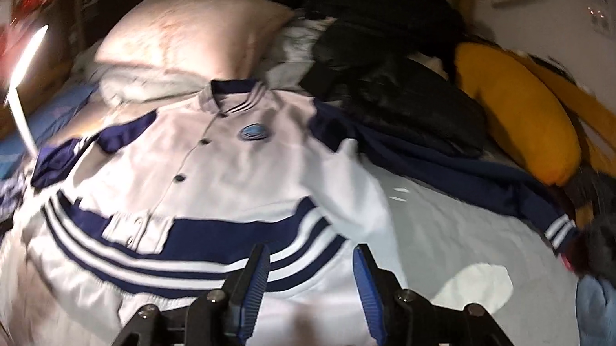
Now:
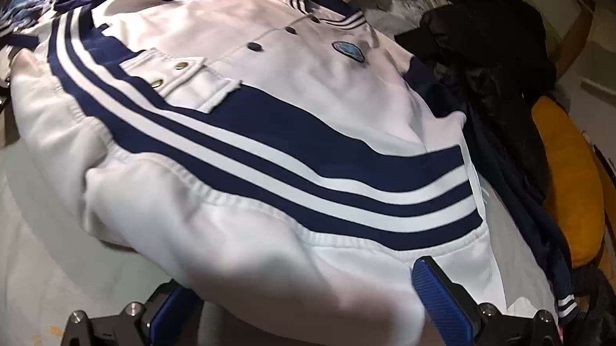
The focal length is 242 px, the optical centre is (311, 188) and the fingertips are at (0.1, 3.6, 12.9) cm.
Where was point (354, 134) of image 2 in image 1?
[252, 217]
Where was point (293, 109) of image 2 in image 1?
[208, 222]
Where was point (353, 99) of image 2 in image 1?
[256, 183]
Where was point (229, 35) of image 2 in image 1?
[162, 174]
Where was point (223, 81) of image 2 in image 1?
[164, 222]
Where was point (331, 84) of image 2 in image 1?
[238, 180]
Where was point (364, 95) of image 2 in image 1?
[267, 172]
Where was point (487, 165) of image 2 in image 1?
[400, 163]
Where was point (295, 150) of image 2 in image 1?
[210, 255]
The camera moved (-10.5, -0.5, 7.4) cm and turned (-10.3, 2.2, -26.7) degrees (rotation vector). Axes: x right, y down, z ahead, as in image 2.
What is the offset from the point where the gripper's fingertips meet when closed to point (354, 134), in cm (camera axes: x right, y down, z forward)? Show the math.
Match in image 1: (252, 217)
Lens distortion: small
Without the rotation = (252, 217) rotated by (10.3, -2.2, 26.7) degrees = (245, 143)
Disparity in x = 245 − 354 = -109 px
Pixels from centre = 245 − 311 = -66 px
Depth = (focal length × move right − pixels from centre × move ahead) ÷ disparity = (242 × (-10.5) − (-66) × 7.4) ÷ (-109) = (-2541 − (-488.4)) ÷ (-109) = -2052.6 ÷ (-109) = 18.8 cm
Right of the camera ≈ 3.5 cm
Down from the camera ≈ -4.3 cm
Offset = (right, down, depth) − fingertips = (3.5, -4.3, 18.8) − (0.1, 3.6, 12.9) = (3.4, -7.9, 5.9) cm
Between the fingers? no
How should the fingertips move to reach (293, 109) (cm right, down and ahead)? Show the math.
Match in image 1: (208, 222)
Lens distortion: too large to triangulate
Depth by eye ≈ 17.1 cm
Right of the camera ≈ -1.3 cm
Down from the camera ≈ -5.8 cm
Offset = (right, down, depth) − fingertips = (-1.3, -5.8, 17.1) − (0.1, 3.6, 12.9) = (-1.4, -9.4, 4.2) cm
Between the fingers? no
